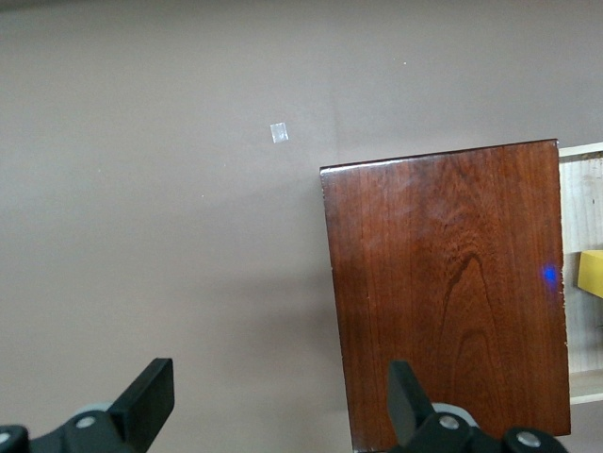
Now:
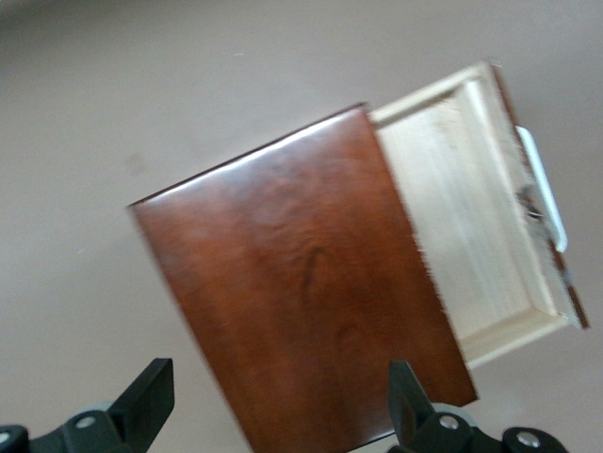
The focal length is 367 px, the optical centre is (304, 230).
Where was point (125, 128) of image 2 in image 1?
[282, 98]
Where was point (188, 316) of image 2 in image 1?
[338, 281]
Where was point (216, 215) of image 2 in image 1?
[395, 198]
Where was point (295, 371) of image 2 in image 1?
[415, 358]
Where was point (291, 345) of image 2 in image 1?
[420, 334]
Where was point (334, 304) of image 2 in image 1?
[471, 308]
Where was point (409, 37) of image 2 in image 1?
[562, 92]
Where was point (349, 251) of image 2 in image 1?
[500, 264]
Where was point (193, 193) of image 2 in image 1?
[382, 174]
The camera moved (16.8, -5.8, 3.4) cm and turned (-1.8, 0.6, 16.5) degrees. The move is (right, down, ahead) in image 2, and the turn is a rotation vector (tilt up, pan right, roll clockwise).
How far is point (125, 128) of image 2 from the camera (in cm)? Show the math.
Same point in image 1: (282, 98)
Lens distortion: small
Without the rotation = (282, 98) rotated by (1.8, -0.6, -16.5) degrees = (239, 97)
Parallax in x = 239 - 125 = 114 px
Pixels from centre = 239 - 304 = -65 px
Depth = (focal length · move right - pixels from centre · move ahead) / parallax = (367 · 16.8 - (-65) · 3.4) / 114 = (6165.6 - (-221)) / 114 = 6386.6 / 114 = 56.0 cm
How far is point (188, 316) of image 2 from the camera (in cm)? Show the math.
Same point in image 1: (338, 281)
Lens distortion: small
Without the rotation = (338, 281) rotated by (1.8, -0.6, -16.5) degrees = (345, 258)
Parallax in x = 345 - 188 = 157 px
Pixels from centre = 345 - 304 = 41 px
Depth = (focal length · move right - pixels from centre · move ahead) / parallax = (367 · 16.8 - 41 · 3.4) / 157 = (6165.6 - 139.4) / 157 = 6026.2 / 157 = 38.4 cm
